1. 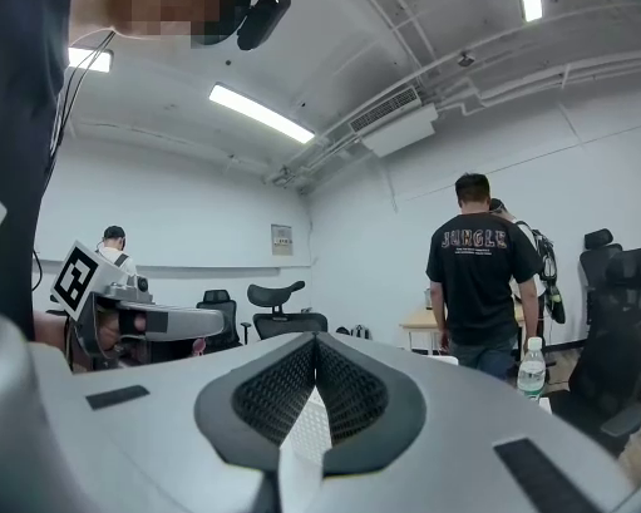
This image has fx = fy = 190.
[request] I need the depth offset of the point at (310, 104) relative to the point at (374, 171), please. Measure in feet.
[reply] -2.5 ft
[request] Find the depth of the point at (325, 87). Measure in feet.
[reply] 6.2 ft
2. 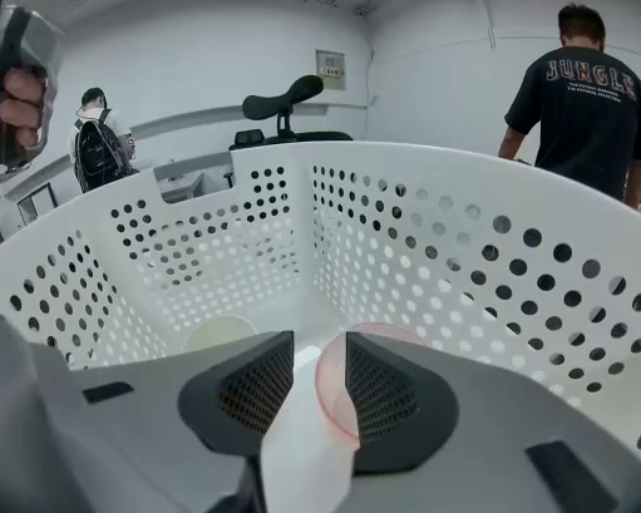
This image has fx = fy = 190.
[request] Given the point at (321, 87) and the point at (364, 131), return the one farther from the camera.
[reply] the point at (364, 131)
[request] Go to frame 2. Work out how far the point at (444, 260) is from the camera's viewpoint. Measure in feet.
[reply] 0.3 ft
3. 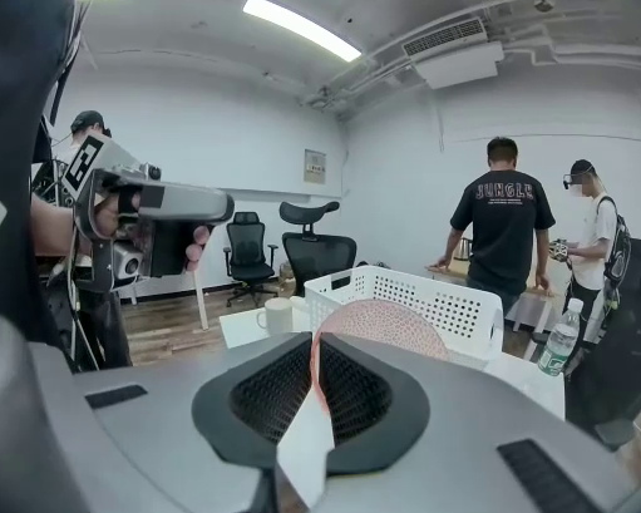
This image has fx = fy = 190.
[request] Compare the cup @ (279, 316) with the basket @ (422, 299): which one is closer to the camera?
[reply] the basket
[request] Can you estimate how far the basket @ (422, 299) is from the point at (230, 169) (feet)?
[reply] 8.9 ft
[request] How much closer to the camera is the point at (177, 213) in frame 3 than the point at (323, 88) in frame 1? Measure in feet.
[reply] 5.8 ft
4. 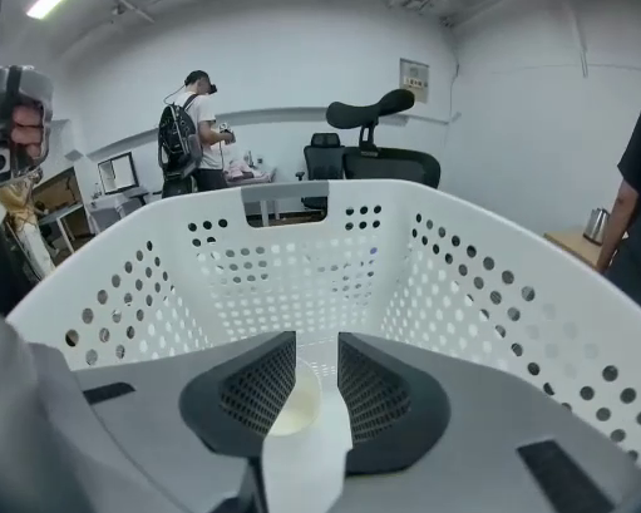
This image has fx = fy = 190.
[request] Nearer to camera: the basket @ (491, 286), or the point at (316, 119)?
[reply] the basket @ (491, 286)
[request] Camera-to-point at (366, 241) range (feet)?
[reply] 0.6 ft
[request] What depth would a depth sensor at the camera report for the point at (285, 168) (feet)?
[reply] 7.7 ft
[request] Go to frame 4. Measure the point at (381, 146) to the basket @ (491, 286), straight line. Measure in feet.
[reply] 9.1 ft
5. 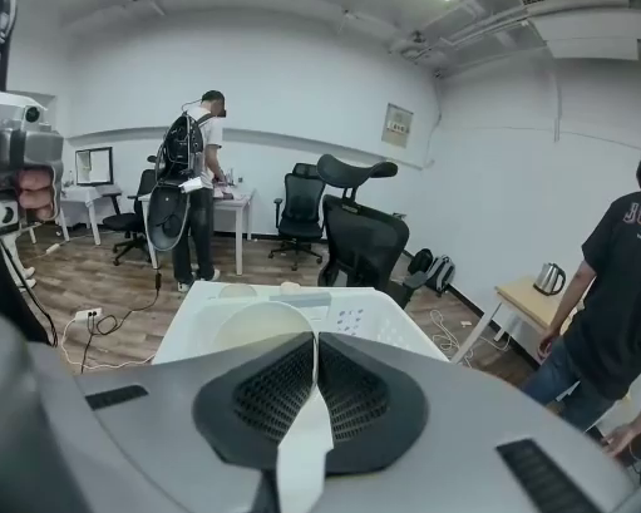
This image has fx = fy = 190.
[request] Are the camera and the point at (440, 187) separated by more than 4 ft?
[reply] yes
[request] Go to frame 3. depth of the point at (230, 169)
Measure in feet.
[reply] 7.5 ft
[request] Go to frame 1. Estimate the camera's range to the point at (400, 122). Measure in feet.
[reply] 6.1 ft
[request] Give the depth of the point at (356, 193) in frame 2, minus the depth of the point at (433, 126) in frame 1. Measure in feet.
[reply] -6.6 ft
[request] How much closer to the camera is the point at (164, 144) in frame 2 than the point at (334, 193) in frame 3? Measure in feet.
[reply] 5.9 ft
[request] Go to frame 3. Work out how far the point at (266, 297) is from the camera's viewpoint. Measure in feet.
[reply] 8.2 ft
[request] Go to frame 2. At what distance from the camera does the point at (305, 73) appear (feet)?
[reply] 6.0 ft
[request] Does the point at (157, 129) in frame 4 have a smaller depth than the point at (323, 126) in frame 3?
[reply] yes
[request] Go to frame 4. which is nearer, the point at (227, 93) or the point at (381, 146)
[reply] the point at (227, 93)
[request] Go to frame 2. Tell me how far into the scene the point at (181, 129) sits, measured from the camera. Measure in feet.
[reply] 5.4 ft
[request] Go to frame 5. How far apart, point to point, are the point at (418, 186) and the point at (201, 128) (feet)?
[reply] 10.1 ft
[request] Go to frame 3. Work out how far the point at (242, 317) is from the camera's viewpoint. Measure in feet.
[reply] 2.1 ft
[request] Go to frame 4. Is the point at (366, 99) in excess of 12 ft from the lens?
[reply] no
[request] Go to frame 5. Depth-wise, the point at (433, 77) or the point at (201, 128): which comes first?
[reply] the point at (201, 128)
